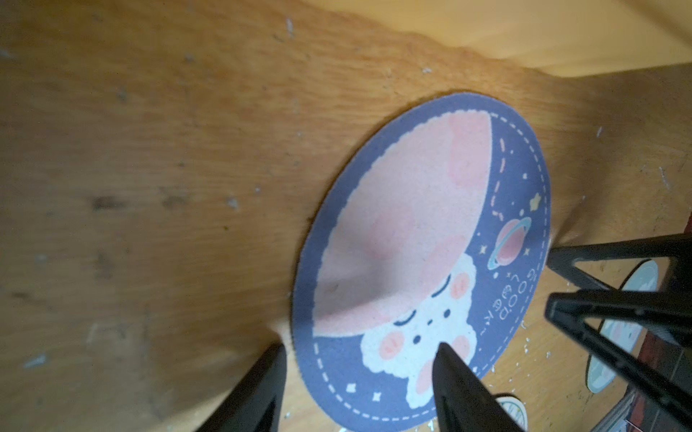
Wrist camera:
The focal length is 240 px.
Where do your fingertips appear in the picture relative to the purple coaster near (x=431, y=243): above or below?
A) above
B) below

B)

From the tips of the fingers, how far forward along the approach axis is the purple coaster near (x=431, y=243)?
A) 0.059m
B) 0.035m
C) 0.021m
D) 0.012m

B)

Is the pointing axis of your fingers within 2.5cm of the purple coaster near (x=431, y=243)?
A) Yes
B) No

B)

